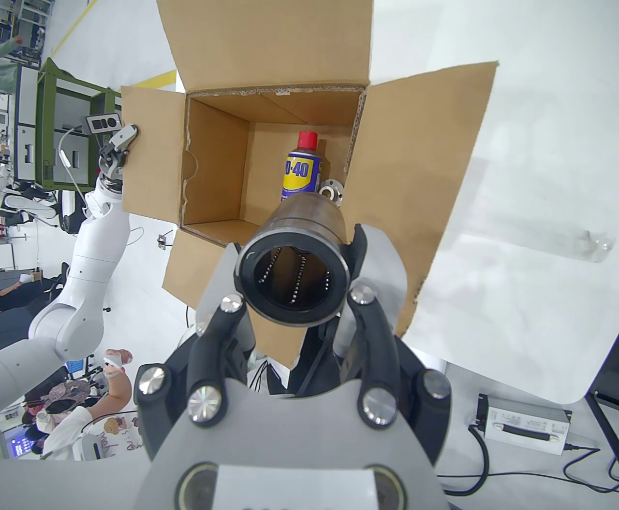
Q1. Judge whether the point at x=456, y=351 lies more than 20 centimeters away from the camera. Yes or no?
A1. yes

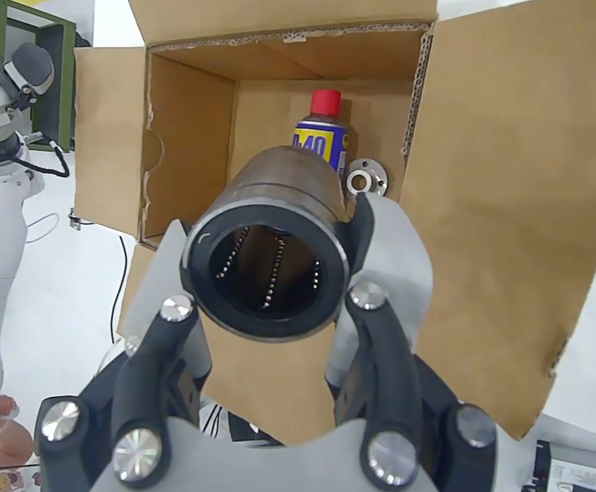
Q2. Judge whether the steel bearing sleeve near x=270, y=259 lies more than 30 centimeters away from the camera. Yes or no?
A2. no

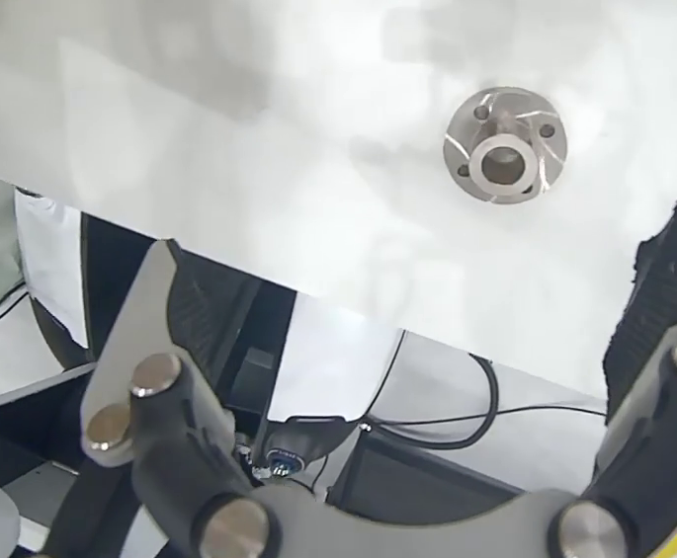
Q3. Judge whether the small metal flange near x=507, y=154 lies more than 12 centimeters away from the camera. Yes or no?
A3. yes

